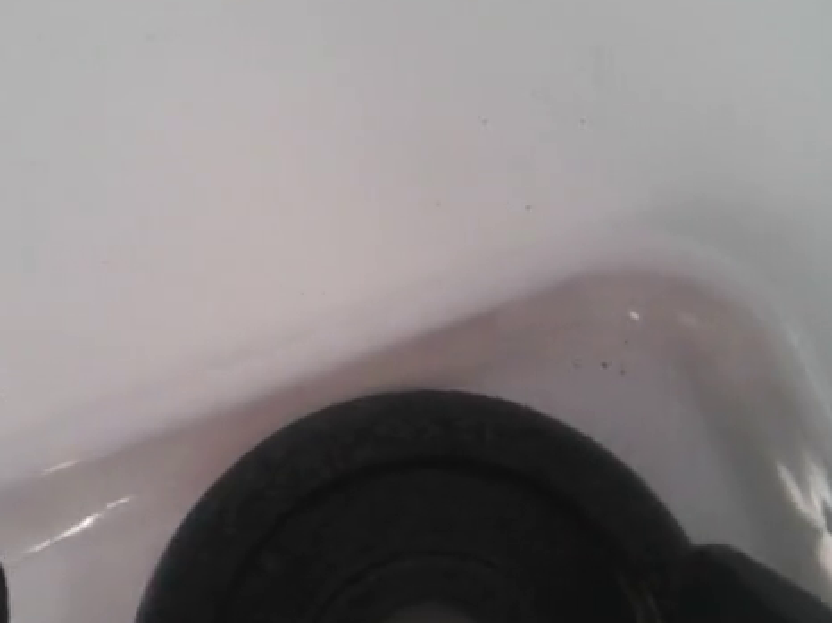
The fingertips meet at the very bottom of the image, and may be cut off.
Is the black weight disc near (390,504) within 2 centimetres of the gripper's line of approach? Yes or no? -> yes
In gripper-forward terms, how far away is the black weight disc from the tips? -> 1.9 centimetres
